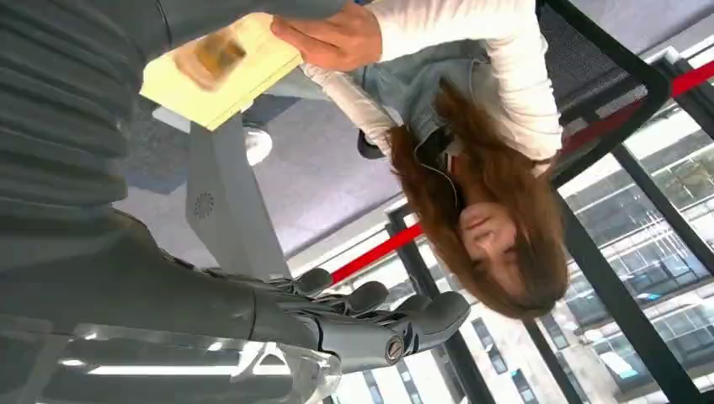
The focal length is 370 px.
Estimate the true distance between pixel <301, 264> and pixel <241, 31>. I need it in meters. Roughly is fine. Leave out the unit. 3.8
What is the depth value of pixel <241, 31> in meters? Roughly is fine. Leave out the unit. 0.5
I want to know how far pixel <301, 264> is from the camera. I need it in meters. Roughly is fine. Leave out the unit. 4.2
